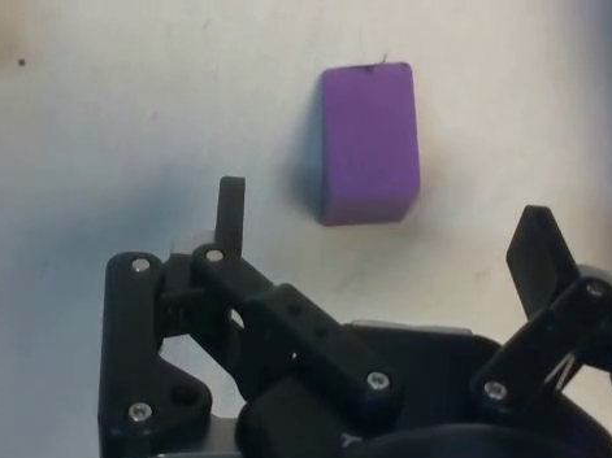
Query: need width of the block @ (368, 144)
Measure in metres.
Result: Around 0.029 metres across.
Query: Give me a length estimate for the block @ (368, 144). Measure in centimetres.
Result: Estimated 5.2 centimetres.
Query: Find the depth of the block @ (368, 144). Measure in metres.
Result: Estimated at 0.248 metres.
